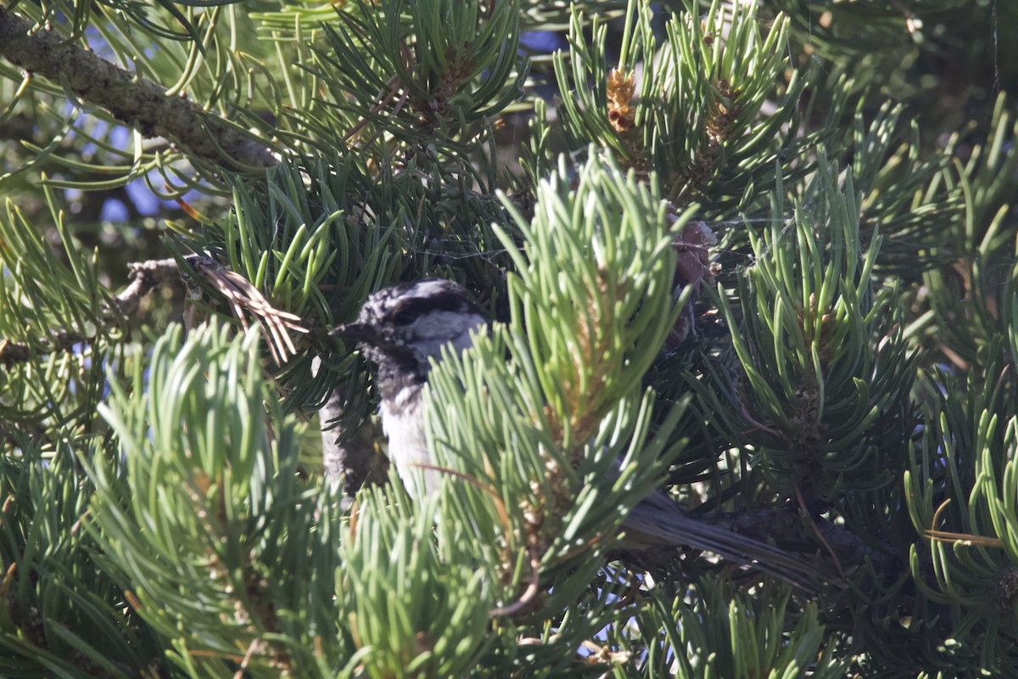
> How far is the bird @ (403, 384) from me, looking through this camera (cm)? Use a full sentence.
From the viewpoint of this photo, the bird @ (403, 384) is 35.1 cm away.
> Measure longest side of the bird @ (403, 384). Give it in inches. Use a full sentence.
Physically, the bird @ (403, 384) is about 4.9 in in length.
